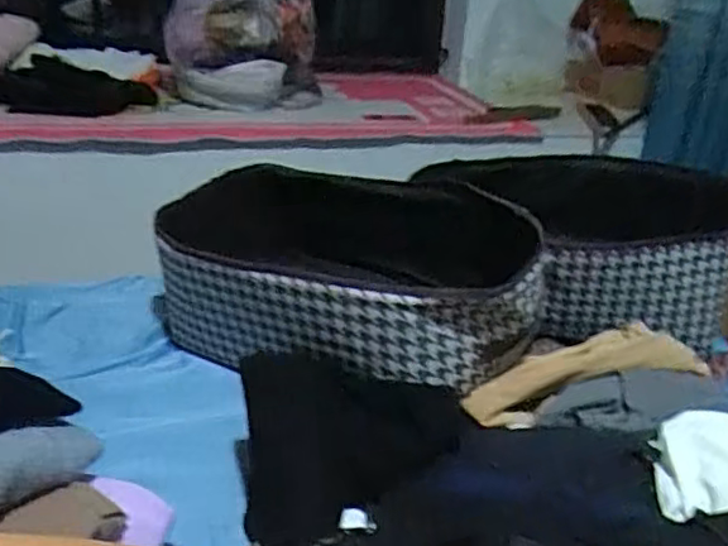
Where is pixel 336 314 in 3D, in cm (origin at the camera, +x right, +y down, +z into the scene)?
(-3.0, 4.4, 77.2)

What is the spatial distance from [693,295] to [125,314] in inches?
30.94

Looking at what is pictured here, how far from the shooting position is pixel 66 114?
73.63 inches

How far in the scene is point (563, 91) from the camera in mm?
2326

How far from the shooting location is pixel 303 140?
1890 millimetres

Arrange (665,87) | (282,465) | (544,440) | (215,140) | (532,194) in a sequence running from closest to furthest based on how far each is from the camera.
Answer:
1. (544,440)
2. (282,465)
3. (532,194)
4. (215,140)
5. (665,87)

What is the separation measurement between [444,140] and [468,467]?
1484 millimetres

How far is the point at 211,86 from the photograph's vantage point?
209.7 centimetres

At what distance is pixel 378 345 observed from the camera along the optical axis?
2.492 feet

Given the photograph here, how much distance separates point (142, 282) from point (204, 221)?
178mm

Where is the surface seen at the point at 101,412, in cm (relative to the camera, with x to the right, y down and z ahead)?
(-30.5, 16.2, 83.8)

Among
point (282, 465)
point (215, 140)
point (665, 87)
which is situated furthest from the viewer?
point (665, 87)

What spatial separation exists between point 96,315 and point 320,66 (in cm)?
197.5

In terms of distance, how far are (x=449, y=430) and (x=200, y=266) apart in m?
0.35

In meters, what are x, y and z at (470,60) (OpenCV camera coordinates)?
(0.350, -0.702, 2.419)

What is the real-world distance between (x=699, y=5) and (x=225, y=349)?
154.4 centimetres

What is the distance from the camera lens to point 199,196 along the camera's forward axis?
3.447 ft

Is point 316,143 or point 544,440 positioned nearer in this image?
point 544,440

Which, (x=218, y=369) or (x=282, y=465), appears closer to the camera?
(x=282, y=465)

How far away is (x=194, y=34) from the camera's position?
1.99 metres

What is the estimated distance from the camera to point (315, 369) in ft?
2.64

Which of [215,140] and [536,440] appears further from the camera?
[215,140]

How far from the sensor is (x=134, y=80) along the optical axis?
2176mm
